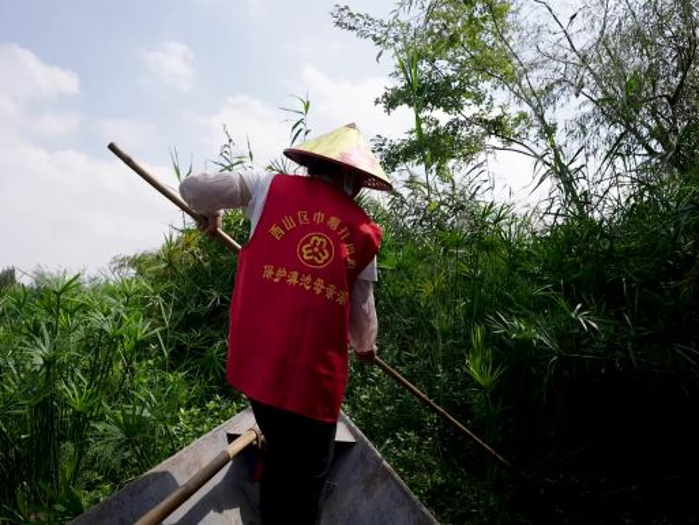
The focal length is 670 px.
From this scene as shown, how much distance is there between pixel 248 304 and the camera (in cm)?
208

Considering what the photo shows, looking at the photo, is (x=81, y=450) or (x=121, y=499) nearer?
(x=121, y=499)

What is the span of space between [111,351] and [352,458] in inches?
49.7

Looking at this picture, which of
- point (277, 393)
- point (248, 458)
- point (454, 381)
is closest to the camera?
point (277, 393)

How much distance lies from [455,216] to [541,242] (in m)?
0.70

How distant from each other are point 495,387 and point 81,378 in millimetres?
1914

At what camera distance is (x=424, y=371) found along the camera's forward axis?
12.6 feet

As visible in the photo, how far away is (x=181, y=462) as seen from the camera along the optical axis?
2600 mm

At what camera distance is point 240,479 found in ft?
9.13

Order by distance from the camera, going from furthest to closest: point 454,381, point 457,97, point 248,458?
1. point 457,97
2. point 454,381
3. point 248,458

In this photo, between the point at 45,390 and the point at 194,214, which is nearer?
the point at 194,214

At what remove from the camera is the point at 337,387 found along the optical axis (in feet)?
6.99

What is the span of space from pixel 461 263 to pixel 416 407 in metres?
0.86

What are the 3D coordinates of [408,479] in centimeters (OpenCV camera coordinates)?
(31, 113, 348)

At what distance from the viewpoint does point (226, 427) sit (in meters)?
2.86

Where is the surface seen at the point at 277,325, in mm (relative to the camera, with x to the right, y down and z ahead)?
(-221, 192, 2047)

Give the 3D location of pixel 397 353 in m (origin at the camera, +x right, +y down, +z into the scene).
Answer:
(0.30, 0.57, 4.19)

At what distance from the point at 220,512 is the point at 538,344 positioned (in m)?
1.49

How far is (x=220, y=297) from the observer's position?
4.62 m

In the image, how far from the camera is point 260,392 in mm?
2046

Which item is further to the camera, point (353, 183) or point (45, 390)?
point (45, 390)

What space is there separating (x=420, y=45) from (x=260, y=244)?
3641 millimetres

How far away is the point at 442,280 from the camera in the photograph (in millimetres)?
3825
